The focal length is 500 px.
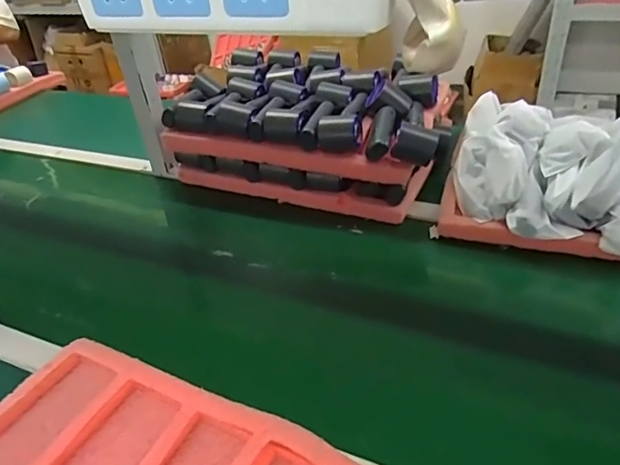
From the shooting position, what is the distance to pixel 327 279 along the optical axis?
0.675 meters

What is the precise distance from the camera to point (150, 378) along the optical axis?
0.537 metres

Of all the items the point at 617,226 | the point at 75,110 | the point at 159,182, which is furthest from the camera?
the point at 75,110

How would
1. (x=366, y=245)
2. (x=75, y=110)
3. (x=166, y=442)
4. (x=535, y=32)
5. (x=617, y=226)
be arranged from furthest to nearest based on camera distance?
(x=535, y=32) → (x=75, y=110) → (x=366, y=245) → (x=617, y=226) → (x=166, y=442)

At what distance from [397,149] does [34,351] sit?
1.806 ft

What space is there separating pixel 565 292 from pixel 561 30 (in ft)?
5.477

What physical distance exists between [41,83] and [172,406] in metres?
1.365

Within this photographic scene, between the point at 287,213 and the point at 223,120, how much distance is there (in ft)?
0.607

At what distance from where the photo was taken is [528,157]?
2.319 feet

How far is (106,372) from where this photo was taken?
55.4 centimetres

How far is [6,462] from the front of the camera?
0.484m

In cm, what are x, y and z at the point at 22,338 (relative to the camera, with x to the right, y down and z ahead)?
(-36.9, 13.6, 63.9)

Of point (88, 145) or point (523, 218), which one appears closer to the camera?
point (523, 218)

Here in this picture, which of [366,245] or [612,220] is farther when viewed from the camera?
[366,245]

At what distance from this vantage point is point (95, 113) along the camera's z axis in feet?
5.301

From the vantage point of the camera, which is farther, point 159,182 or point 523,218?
point 159,182

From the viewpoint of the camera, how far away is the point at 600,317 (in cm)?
71.1

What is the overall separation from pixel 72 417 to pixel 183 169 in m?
0.508

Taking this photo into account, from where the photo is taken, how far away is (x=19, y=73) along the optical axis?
1474mm

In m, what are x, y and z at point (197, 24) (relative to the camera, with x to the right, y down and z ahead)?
(-0.056, -0.103, 0.248)

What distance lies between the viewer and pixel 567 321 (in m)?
0.737

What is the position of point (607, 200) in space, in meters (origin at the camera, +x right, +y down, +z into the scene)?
(0.379, -0.041, 0.650)

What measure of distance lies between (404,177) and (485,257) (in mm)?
167
